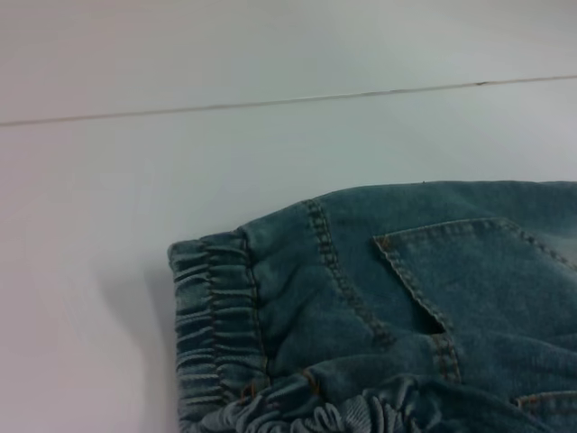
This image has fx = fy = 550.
Quick one: depth of the surface at column 476, row 242?
0.348 metres.
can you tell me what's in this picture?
a piece of blue denim clothing with a gathered stretchy edge, stitched seams and pockets lies against a plain white background with a thin line across it.
When you look at this photo, can you tell me which of the two, the surface at column 515, row 89 or the pocket at column 469, row 271, is positioned farther away from the camera that took it?
The surface at column 515, row 89.
Estimate the distance between the camera and the surface at column 157, row 303.
0.297 metres.
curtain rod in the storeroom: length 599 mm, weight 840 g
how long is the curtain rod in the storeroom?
the curtain rod is 599 mm long.
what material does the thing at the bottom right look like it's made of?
blue denim fabric
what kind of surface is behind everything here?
it's a plain white surface with a thin dark line running across it.
